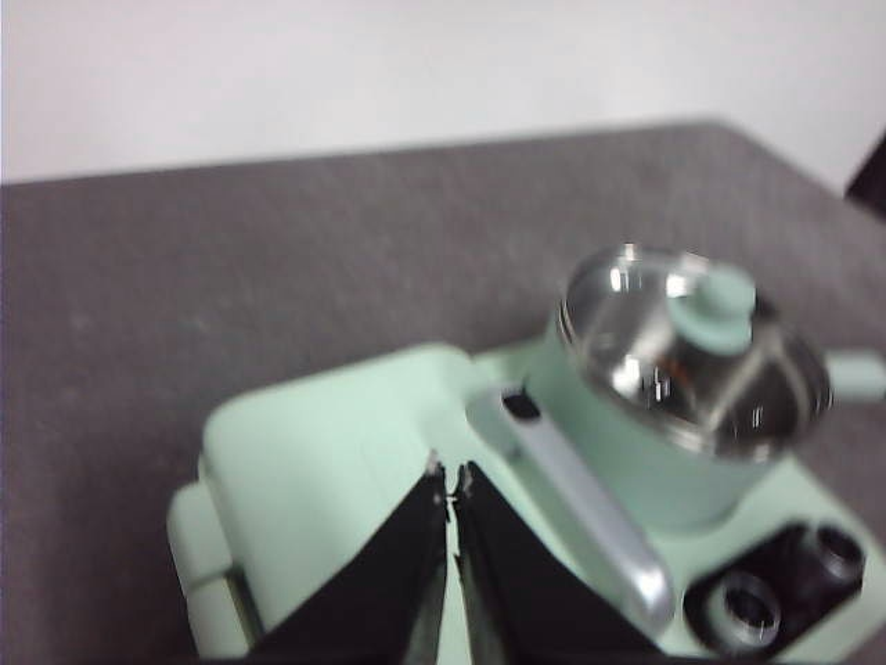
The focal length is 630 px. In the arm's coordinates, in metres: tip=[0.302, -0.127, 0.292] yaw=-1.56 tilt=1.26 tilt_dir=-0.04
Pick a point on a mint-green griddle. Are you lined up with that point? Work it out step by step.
Mint-green griddle: pixel (309, 457)
Where the gripper would land if lowered vertically: (458, 484)
Gap right in the image ≈ -0.052 m
Gap up in the image ≈ 0.134 m
Image right, in the arm's axes = (cos(yaw), sin(yaw)) = (cos(-1.56), sin(-1.56)) = (0.011, -1.000)
Image up, in the arm's axes = (-sin(yaw), cos(yaw)) = (1.000, 0.011)
Move = gap right × image right + gap up × image up = -0.052 × (0.011, -1.000) + 0.134 × (1.000, 0.011) = (0.133, 0.053) m
Goal = tip + move = (0.302, -0.127) + (0.133, 0.053) = (0.435, -0.074) m
Length of the move = √(0.133² + 0.053²) = 0.143 m
Lined up (within 0.02 m)? 0.143 ≥ 0.02, so no
